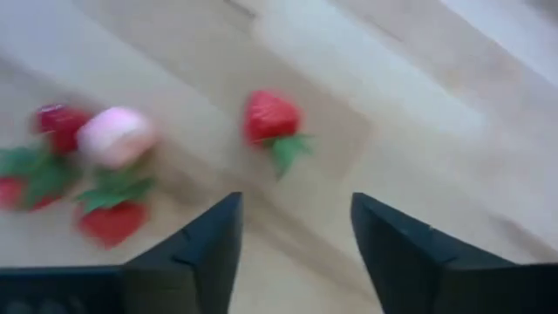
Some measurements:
what is distance between the single strawberry at <270, 117> and the spot at <105, 65>
Report lengths in inches.
Best guess: 4.1 inches.
Depth of the spot at <104, 191> from the viewer (inches)?
The spot at <104, 191> sits about 5.7 inches away.
Please report the distance between the lens and the single strawberry at <270, 117>. Report lengths in inches.
Approximately 6.0 inches.
What is the distance between the camera and the spot at <163, 122> (inches)?
That's 6.6 inches.
Compute the depth of the spot at <310, 71> in camera coordinates. Report lengths in inches.
It's roughly 6.8 inches from the lens.
From this vantage point, how far off is the spot at <44, 210> (inches)?
It's about 6.4 inches away.
What's the distance from my viewpoint to the spot at <105, 65> (inches)?
Roughly 6.5 inches.
What's the as-the-crow-flies distance from the spot at <512, 211> to the spot at <310, 71> (inches)?
They're about 6.2 inches apart.
